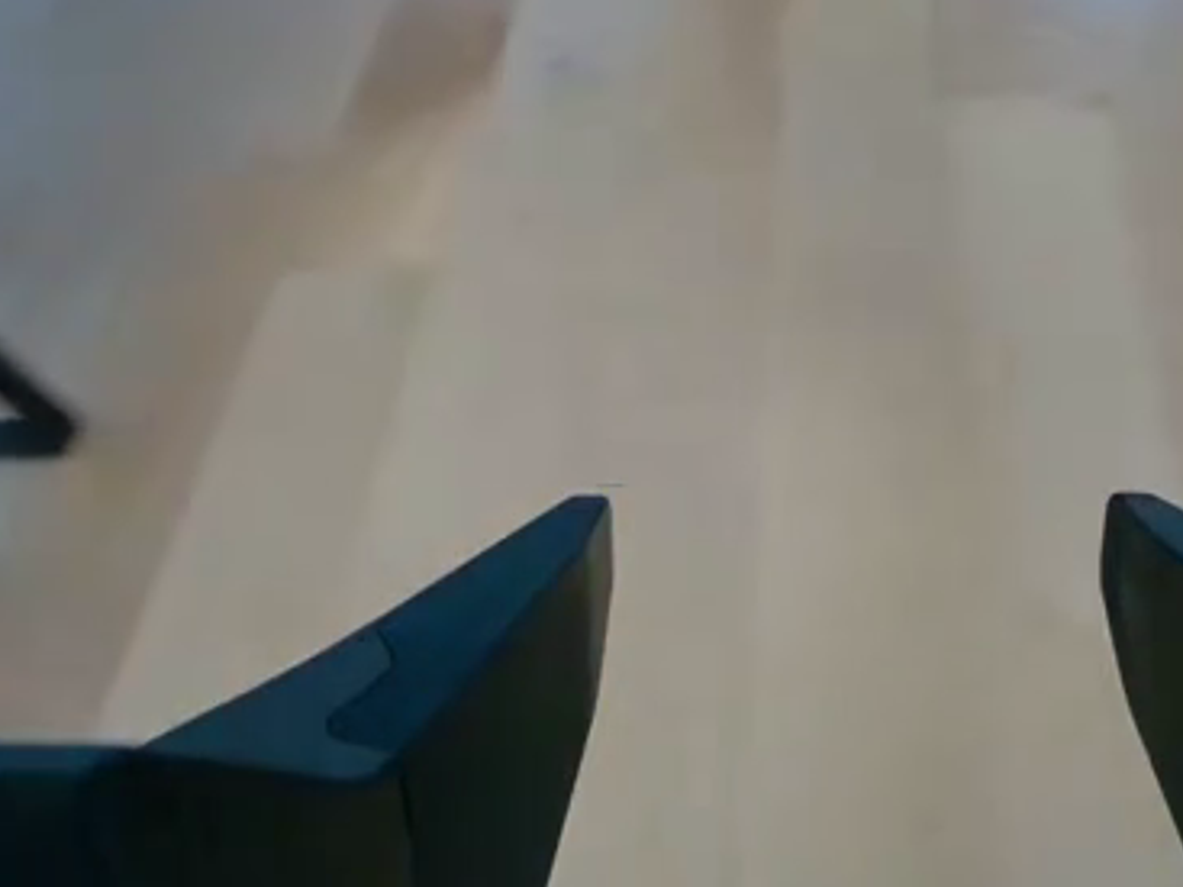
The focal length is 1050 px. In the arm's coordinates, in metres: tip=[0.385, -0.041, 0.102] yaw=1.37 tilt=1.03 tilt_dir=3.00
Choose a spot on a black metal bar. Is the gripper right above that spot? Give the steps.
Black metal bar: at (33, 437)
Going straight down, the gripper lands at: (863, 820)
Gap right in the picture ~ -0.206 m
Gap up in the picture ~ 0.098 m
Picture right, in the arm's axes = (cos(yaw), sin(yaw)) = (cos(1.37), sin(1.37)) = (0.199, 0.980)
Picture up, in the arm's axes = (-sin(yaw), cos(yaw)) = (-0.980, 0.199)
Move = gap right * picture right + gap up * picture up = -0.206 * (0.199, 0.980) + 0.098 * (-0.980, 0.199) = (-0.137, -0.182) m
Goal = tip + move = (0.385, -0.041) + (-0.137, -0.182) = (0.248, -0.223) m
Length of the move = sqrt((-0.137)**2 + (-0.182)**2) = 0.228 m
Lined up (within 0.02 m)? 0.228 >= 0.02, so no
